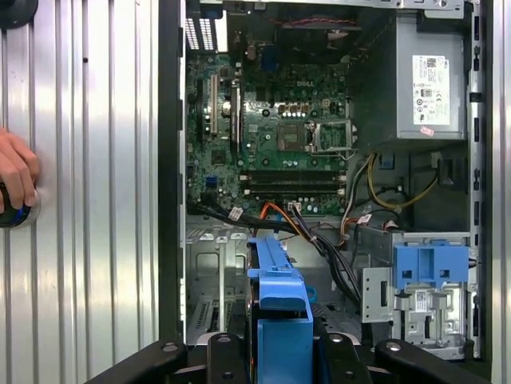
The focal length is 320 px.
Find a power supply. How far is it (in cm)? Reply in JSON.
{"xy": [431, 77], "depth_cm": 35.2}
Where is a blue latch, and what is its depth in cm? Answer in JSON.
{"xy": [429, 264], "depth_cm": 34.5}
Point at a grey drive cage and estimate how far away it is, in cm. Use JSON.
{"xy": [219, 276], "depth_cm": 48.6}
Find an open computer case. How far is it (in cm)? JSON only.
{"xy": [172, 160], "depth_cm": 32.0}
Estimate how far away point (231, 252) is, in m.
0.498
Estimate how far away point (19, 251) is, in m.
0.478
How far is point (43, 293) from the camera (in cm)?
48.0
